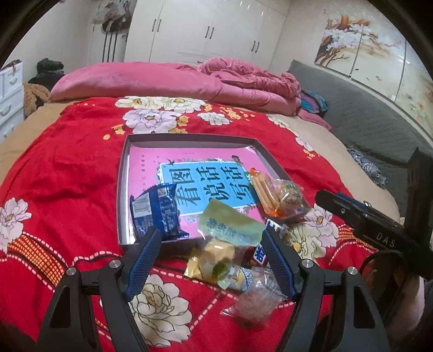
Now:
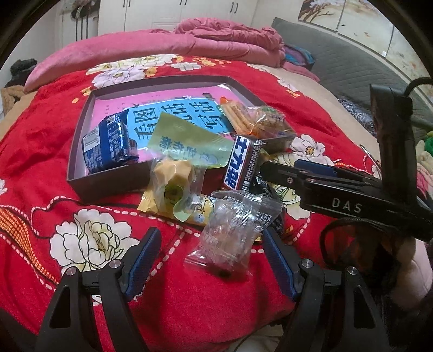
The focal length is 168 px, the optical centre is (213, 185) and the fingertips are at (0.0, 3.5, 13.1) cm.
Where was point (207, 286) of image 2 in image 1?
[235, 333]
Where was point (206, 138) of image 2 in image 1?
[244, 221]
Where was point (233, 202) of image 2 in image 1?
[267, 281]
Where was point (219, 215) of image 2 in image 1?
[255, 289]
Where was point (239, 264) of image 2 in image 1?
[262, 320]
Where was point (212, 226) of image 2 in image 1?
[249, 295]
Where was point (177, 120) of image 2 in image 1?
[223, 206]
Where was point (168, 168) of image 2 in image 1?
[218, 251]
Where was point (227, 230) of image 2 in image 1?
[260, 299]
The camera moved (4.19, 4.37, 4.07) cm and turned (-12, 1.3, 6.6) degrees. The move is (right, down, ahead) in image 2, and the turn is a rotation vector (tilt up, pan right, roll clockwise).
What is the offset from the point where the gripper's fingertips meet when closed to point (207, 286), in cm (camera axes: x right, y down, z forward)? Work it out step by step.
In image 1: (235, 333)
Lens distortion: too large to triangulate
Estimated depth ~ 11.9 cm
Right of the camera ~ -0.5 cm
Down from the camera ~ 8.2 cm
From the fingertips = (right, down, depth) - fingertips = (-0.5, 8.2, 11.9) - (0.0, 3.5, 13.1) = (-0.5, 4.7, -1.2) cm
If I closed now, would that point be between the fingertips? no
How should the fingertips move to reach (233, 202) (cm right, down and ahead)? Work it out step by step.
In image 1: (267, 281)
Lens distortion: too large to triangulate
Estimated depth ~ 12.0 cm
Right of the camera = (x - centre x) * depth / focal length = (233 - 213) * 12.0 / 168 = 1.4 cm
Down from the camera = (y - centre y) * depth / focal length = (202 - 185) * 12.0 / 168 = 1.2 cm
From the fingertips = (right, down, depth) - fingertips = (1.4, 1.2, 12.0) - (0.0, 3.5, 13.1) = (1.4, -2.3, -1.1) cm
If I closed now, would that point be between the fingertips? no
